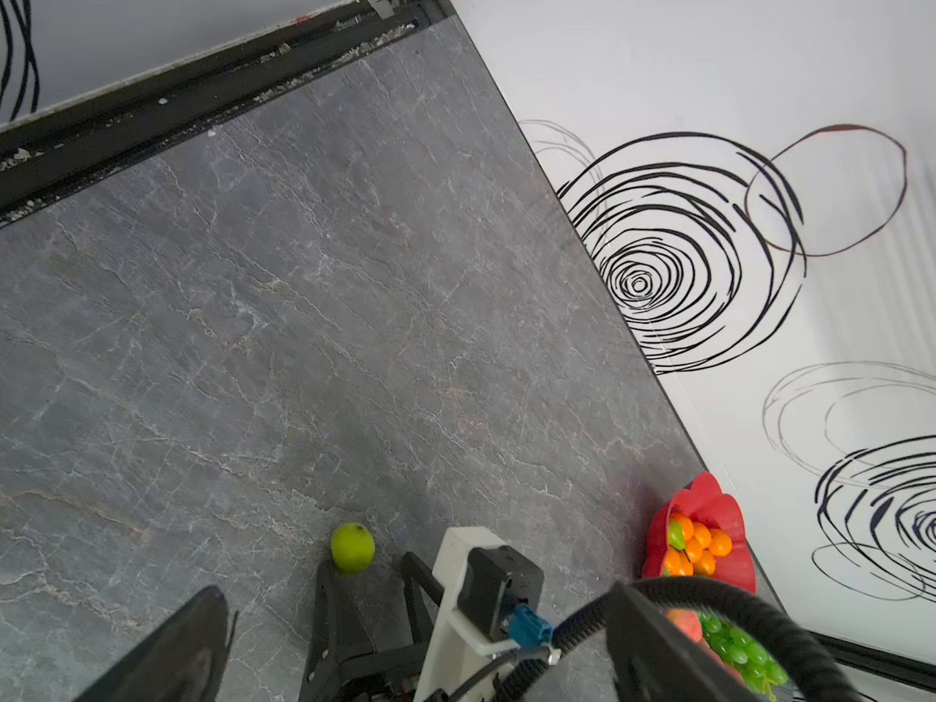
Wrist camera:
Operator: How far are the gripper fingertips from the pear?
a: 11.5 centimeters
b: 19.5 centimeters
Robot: b
